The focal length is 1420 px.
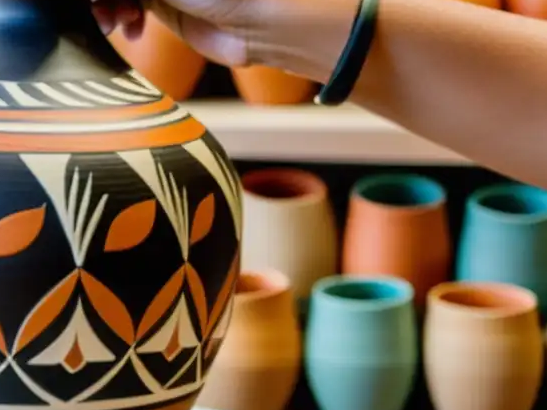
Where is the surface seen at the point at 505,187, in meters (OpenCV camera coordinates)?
(0.30, -0.02, 1.87)

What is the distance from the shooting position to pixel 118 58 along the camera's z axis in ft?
3.06

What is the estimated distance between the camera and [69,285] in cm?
82

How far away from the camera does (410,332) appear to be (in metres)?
1.65

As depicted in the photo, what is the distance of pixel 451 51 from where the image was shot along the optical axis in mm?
999

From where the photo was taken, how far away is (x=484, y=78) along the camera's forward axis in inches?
39.9

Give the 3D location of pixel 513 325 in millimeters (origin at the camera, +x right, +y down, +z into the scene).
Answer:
(268, 134, 1607)

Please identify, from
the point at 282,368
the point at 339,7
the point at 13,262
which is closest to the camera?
the point at 13,262

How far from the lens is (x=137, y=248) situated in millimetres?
834

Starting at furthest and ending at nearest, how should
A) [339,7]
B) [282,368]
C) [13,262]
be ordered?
[282,368] → [339,7] → [13,262]

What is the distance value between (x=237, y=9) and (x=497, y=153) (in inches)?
8.6

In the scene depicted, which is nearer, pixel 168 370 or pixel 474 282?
pixel 168 370

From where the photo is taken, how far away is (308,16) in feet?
3.28

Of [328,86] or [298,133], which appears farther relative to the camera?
[298,133]

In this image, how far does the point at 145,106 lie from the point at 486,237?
2.96 ft

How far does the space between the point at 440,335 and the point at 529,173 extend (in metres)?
0.61

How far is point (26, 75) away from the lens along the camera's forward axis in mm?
869

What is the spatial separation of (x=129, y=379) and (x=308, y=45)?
29 centimetres

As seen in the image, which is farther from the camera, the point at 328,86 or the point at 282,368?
the point at 282,368

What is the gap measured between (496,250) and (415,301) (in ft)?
0.39

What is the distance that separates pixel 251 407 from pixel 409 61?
75 cm

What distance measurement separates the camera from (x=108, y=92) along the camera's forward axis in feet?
2.90

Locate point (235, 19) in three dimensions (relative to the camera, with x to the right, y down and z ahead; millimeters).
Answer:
(-27, -134, 1022)
